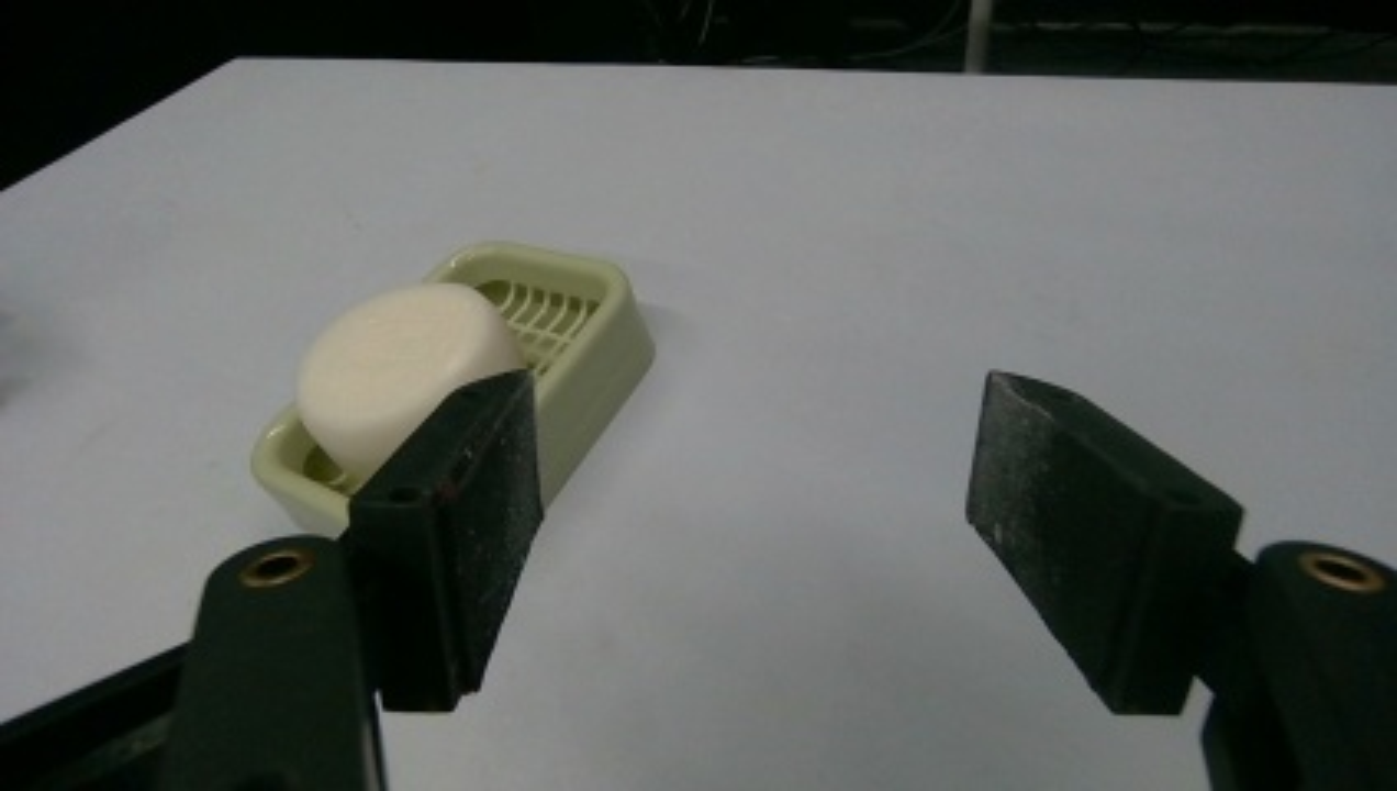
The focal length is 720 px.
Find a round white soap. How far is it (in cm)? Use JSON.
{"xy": [423, 337], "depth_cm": 21.1}
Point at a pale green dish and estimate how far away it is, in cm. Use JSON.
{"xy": [561, 294], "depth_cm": 26.6}
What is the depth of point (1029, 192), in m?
0.289
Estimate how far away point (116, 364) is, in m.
0.327
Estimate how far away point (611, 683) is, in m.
0.185
